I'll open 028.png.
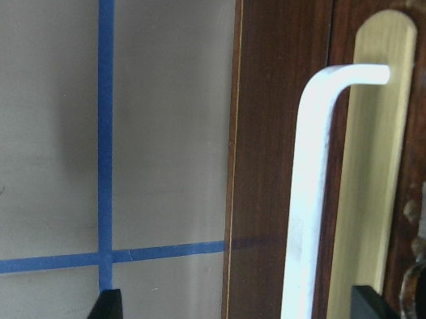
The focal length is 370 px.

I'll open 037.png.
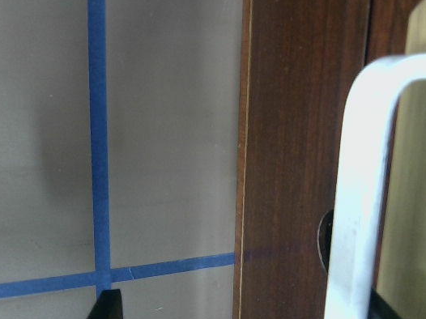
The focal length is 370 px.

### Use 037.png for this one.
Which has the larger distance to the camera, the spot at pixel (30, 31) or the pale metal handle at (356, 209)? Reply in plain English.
My answer is the spot at pixel (30, 31).

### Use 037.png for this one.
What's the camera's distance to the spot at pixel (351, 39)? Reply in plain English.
Somewhere near 167 millimetres.

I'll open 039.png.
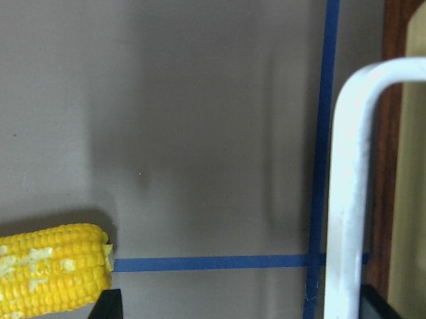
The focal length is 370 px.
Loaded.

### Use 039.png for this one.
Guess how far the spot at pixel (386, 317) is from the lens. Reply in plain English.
The depth is 121 millimetres.

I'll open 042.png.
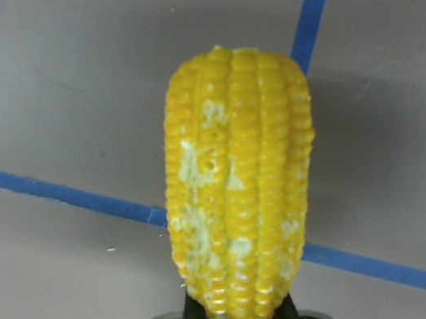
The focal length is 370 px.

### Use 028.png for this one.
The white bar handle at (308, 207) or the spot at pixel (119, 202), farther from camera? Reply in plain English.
I think the spot at pixel (119, 202).

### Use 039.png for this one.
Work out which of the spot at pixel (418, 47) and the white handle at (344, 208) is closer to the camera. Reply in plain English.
Closer: the white handle at (344, 208)

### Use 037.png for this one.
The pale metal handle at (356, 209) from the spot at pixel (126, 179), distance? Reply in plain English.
Best guess: 158 millimetres.

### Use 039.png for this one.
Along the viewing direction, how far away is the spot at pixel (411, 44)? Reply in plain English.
The spot at pixel (411, 44) sits about 165 millimetres away.

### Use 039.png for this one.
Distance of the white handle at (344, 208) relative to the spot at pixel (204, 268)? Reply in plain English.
Best guess: 164 millimetres.

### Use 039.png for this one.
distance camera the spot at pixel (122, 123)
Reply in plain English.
Somewhere near 250 millimetres.

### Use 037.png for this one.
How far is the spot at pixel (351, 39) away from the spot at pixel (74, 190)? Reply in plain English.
Somewhere around 177 millimetres.

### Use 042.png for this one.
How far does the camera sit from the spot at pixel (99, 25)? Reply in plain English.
About 195 millimetres from the camera.

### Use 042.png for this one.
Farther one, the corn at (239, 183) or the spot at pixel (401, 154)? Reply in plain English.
I think the spot at pixel (401, 154).

